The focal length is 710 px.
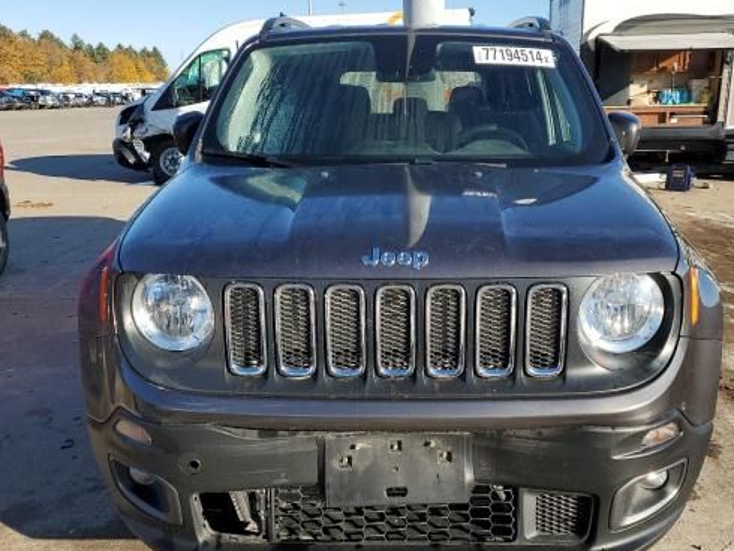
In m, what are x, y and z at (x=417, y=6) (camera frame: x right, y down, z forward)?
(0.62, -3.26, 8.73)

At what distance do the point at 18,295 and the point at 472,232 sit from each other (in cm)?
549

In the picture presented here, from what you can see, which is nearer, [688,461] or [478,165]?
[688,461]

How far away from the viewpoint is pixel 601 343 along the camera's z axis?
2.04 meters

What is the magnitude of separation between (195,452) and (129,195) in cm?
1100

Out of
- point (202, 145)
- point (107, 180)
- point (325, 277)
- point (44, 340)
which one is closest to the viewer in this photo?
point (325, 277)

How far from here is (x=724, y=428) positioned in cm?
362

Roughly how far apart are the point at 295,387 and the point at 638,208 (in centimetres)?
127

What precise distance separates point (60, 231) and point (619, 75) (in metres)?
9.38

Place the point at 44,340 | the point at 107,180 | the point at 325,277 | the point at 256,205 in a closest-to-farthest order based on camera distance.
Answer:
the point at 325,277
the point at 256,205
the point at 44,340
the point at 107,180

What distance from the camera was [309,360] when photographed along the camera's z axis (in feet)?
6.68

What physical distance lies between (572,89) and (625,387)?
183cm

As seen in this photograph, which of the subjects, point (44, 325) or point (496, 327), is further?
point (44, 325)

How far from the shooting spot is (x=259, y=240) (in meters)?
2.10

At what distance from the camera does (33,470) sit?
11.2 feet

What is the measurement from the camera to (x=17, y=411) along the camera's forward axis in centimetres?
406

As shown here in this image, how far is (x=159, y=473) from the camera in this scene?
6.87 feet

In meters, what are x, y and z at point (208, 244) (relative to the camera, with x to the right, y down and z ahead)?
(-0.46, -0.09, 2.12)

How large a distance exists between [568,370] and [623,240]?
42 cm

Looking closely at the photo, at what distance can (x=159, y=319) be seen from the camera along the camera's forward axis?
2.15m

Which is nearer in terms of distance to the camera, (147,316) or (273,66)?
(147,316)

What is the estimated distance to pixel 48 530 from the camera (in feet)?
9.64

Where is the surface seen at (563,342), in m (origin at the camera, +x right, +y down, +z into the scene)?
(0.56, 0.19, 1.98)
